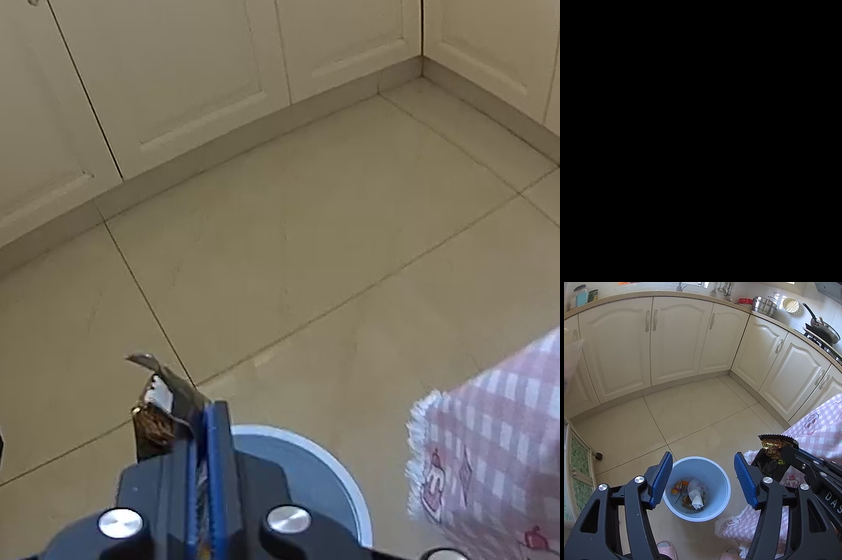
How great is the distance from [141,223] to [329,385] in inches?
21.42

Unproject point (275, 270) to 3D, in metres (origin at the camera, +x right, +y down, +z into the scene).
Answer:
(-0.008, -0.016, 0.958)

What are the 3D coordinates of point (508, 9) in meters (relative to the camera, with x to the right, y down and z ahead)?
(0.527, -0.584, 0.935)

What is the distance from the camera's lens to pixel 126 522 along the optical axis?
0.244 feet

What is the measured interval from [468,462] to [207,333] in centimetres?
66.3

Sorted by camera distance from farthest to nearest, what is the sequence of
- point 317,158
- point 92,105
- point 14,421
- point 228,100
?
point 317,158
point 228,100
point 92,105
point 14,421

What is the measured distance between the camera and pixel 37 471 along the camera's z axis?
0.737 meters

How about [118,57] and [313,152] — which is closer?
[118,57]

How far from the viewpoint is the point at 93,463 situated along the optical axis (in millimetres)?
744

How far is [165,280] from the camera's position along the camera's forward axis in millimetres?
969

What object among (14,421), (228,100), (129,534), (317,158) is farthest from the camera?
(317,158)

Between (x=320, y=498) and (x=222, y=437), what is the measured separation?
17.87 inches

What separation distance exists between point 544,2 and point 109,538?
3.753ft

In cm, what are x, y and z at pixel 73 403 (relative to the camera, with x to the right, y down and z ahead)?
(-35.2, 21.6, 81.6)

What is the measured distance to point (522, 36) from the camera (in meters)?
0.952

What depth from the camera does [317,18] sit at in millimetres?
1031

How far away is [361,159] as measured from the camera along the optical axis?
1133 millimetres

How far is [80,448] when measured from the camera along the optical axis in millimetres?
763

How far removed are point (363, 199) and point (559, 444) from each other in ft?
3.006

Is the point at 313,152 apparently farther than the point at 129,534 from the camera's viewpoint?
Yes

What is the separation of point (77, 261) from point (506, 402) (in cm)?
96.3

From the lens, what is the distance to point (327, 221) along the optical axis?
1.026m
